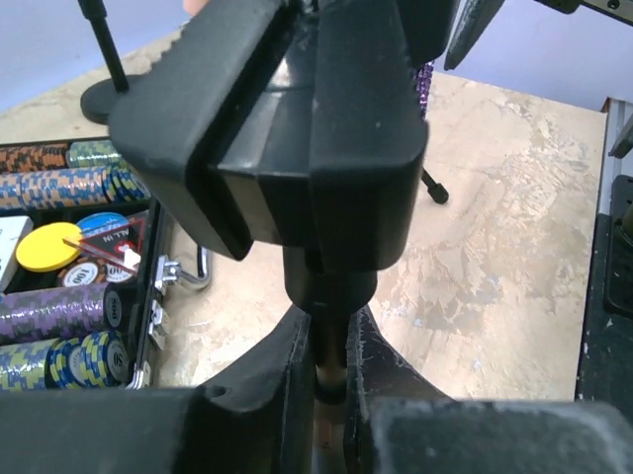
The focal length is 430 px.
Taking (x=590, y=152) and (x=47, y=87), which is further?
(x=47, y=87)

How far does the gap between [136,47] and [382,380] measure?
774mm

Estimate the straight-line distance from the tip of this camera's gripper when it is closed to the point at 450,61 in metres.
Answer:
0.143

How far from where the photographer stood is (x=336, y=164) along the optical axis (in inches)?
2.05

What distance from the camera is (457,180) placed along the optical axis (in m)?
0.461

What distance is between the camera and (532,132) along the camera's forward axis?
52.5cm

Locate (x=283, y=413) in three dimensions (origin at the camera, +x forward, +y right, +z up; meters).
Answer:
(0.075, -0.006, -0.031)

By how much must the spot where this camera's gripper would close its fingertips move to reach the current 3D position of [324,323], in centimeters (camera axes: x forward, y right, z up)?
(-4.0, -0.4, 0.4)

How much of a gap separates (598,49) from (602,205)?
262 mm

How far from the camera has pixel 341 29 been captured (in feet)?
0.221

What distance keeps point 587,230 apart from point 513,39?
33.2cm

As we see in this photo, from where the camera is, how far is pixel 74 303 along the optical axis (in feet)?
0.991

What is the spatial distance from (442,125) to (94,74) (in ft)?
1.658

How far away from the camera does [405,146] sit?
0.052m

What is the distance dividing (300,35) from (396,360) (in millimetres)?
67

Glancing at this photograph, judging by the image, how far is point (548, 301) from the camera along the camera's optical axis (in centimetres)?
34.5

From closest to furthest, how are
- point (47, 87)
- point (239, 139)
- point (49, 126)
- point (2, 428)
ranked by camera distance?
1. point (2, 428)
2. point (239, 139)
3. point (49, 126)
4. point (47, 87)

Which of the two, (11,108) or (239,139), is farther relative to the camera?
(11,108)

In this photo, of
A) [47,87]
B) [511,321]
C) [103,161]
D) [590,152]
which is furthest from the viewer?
[47,87]

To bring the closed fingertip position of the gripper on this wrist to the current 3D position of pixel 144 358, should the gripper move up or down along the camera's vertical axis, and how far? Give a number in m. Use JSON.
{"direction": "down", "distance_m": 0.053}

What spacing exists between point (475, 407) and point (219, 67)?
0.192 feet

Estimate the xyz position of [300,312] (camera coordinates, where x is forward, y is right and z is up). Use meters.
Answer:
(0.129, -0.005, -0.023)

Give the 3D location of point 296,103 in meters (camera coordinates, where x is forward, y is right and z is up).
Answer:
(0.063, -0.003, 0.020)

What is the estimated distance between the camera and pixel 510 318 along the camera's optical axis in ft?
1.099

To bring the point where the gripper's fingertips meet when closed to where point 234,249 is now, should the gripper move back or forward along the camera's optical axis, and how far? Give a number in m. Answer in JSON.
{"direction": "back", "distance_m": 0.075}

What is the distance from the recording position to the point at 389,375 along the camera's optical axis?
8.1cm

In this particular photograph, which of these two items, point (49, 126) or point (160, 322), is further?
point (49, 126)
